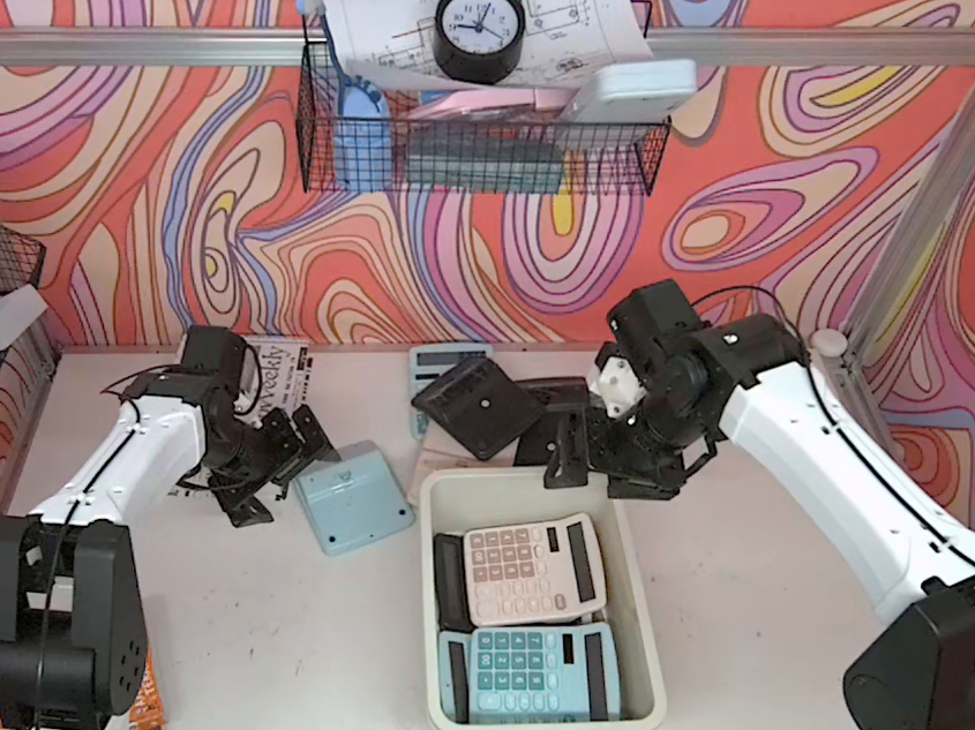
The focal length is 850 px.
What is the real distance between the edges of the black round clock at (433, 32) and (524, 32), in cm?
8.6
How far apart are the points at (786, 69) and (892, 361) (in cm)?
45.5
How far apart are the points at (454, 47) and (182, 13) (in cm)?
31.6
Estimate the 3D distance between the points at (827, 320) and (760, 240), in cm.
20.8
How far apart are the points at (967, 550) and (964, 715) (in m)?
0.099
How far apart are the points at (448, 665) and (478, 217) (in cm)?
57.0
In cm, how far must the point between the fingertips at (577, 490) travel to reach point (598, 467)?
11.0
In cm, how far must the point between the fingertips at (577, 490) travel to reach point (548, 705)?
21.2
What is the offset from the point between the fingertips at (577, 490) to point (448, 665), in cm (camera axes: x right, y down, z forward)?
-12.8, 18.1, 2.3
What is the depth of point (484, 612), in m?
0.900
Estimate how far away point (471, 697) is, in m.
0.842
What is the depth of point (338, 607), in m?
0.975
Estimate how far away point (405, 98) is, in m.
0.847
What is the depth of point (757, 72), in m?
0.967
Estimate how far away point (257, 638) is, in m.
0.948
